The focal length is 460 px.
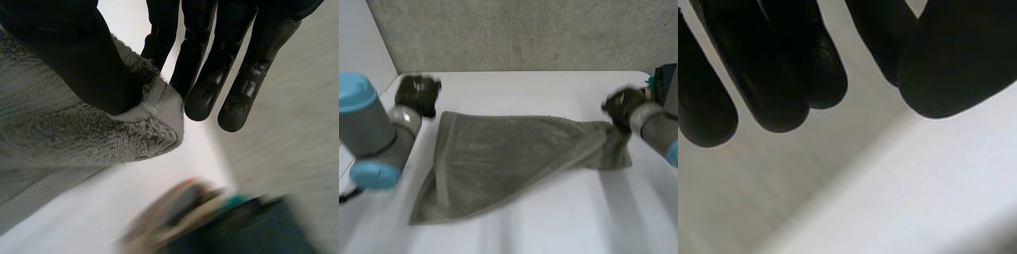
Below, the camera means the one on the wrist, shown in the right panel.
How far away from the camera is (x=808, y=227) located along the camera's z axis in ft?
1.733

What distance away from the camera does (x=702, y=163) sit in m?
0.614

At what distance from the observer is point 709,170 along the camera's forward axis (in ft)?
2.026

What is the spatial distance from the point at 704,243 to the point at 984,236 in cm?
43.6

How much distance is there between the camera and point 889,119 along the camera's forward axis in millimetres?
625

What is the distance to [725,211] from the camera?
24.91 inches

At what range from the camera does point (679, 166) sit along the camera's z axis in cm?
60.6

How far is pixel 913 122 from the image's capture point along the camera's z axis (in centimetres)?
56.6

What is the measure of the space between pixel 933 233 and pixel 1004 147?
0.096 meters

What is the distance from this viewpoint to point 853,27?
63.7 cm

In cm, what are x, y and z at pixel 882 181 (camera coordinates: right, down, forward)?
(3.7, 5.9, 49.5)

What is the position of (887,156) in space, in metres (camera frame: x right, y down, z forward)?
(0.046, 0.034, 0.540)

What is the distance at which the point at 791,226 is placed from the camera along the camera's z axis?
0.566m

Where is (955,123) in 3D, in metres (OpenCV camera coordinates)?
(0.112, -0.004, 0.484)
